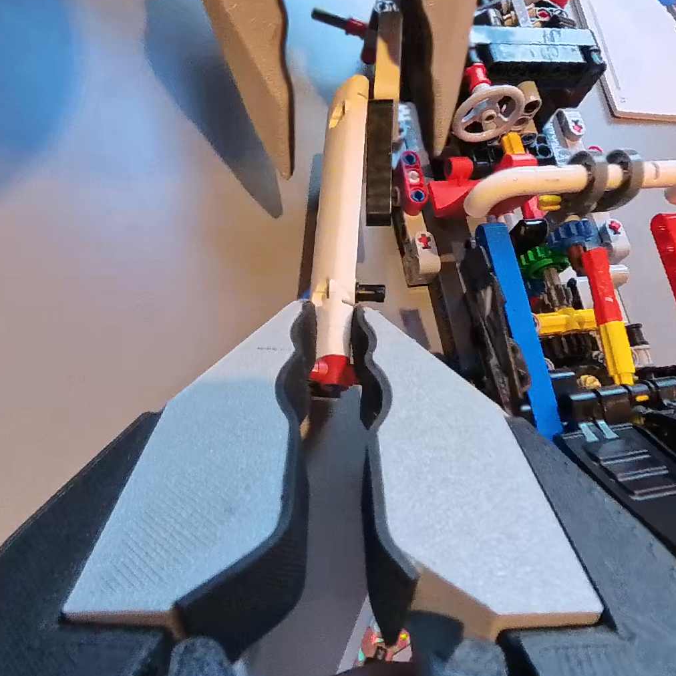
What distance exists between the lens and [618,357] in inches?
6.39

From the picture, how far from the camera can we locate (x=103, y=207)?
200 millimetres

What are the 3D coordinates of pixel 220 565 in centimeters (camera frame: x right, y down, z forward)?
(-1.5, 2.9, 6.7)

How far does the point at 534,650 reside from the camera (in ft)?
0.194

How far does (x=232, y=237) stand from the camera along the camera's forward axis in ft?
0.672

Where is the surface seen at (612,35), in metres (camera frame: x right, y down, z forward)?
(0.138, -0.150, 0.279)

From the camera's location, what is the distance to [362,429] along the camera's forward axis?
18.7 cm

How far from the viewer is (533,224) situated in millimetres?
187

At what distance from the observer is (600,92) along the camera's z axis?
0.267 metres

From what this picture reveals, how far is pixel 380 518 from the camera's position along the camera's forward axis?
7.5cm

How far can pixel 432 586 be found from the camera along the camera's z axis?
6.6 centimetres

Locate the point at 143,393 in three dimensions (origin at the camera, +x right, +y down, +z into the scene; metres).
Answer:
(-0.065, 0.019, 0.179)
